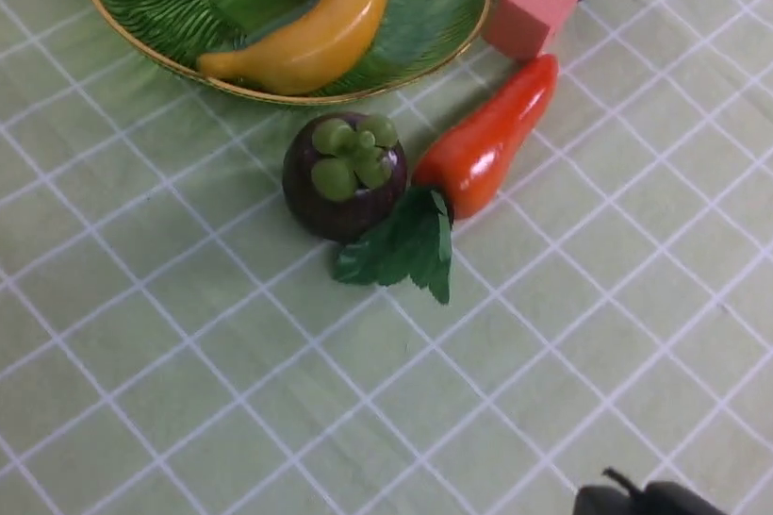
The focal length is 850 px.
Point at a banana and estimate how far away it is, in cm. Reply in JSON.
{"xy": [307, 54], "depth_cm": 45.5}
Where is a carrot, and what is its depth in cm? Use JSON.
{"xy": [400, 252], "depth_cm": 43.8}
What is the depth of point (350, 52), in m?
0.468
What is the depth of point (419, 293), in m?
0.458
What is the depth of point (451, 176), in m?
0.442
